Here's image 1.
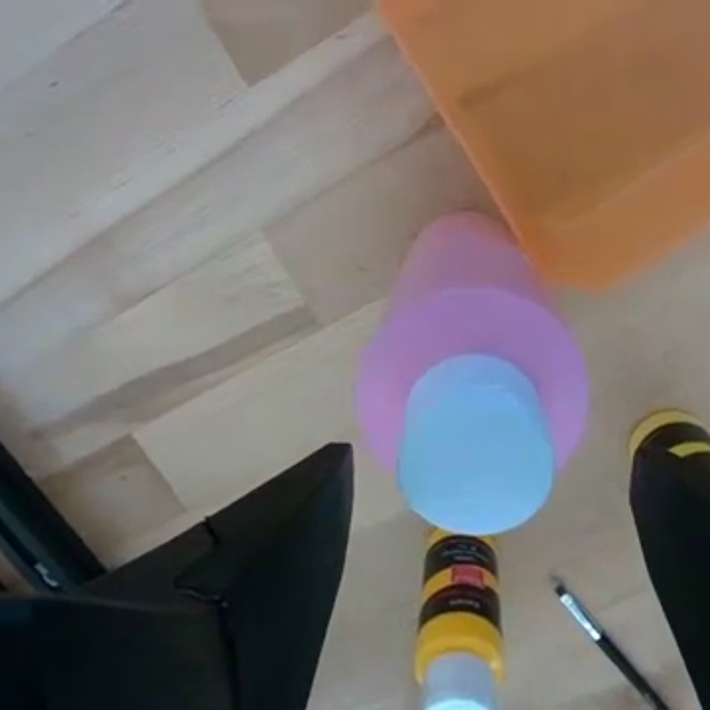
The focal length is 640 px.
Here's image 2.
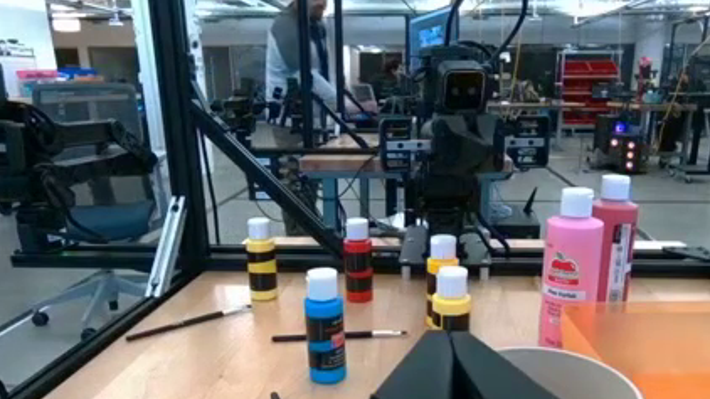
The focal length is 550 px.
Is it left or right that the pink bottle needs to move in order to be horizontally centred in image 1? left
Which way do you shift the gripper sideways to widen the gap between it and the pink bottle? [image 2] left
